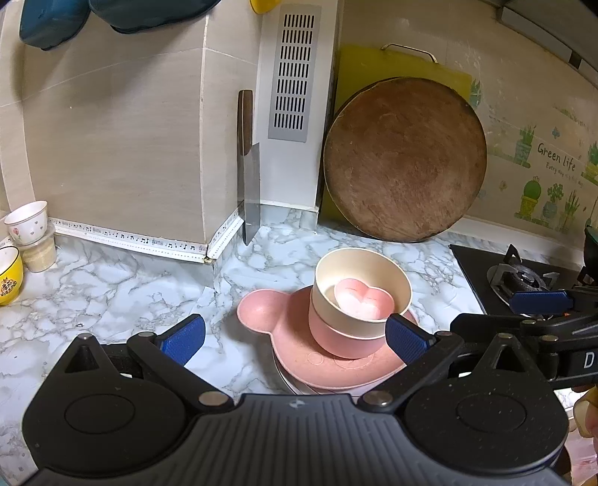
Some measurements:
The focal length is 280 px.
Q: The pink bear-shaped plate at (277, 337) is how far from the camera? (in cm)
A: 31.5 centimeters
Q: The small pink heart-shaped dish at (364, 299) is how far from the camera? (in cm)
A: 33.7 centimeters
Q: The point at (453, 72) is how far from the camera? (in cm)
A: 48.7 centimeters
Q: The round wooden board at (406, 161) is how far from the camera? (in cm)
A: 52.8 centimeters
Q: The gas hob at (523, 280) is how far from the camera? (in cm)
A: 46.8 centimeters
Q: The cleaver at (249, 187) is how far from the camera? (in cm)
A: 52.9 centimeters
